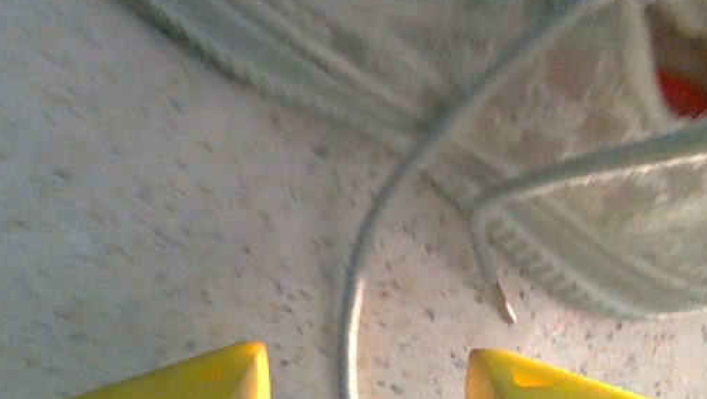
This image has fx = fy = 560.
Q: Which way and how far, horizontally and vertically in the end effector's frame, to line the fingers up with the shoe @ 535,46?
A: The gripper should go 3.8cm to the right and 4.1cm up.
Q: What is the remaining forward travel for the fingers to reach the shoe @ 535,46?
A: Still 6.1cm.
